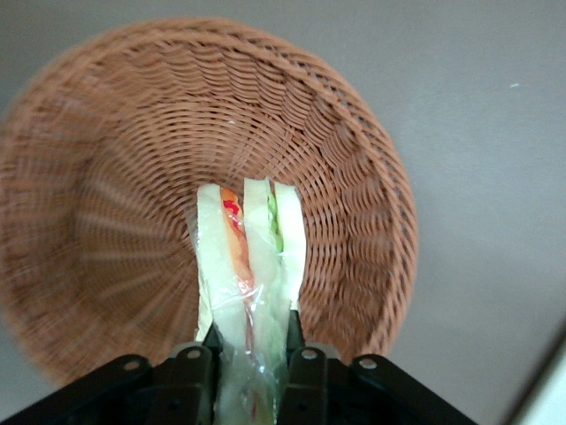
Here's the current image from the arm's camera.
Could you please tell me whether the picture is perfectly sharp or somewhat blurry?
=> Somewhat blurry
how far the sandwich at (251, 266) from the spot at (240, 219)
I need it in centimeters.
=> Roughly 2.3 centimetres in a straight line.
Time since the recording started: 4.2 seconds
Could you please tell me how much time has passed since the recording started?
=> 4.2 seconds
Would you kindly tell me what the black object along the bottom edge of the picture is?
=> A gripper
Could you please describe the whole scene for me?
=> A black gripper holds a sandwich in clear plastic wrapping, seen from above. Behind it is a round, brown woven basket that looks empty, resting on a plain grey surface.
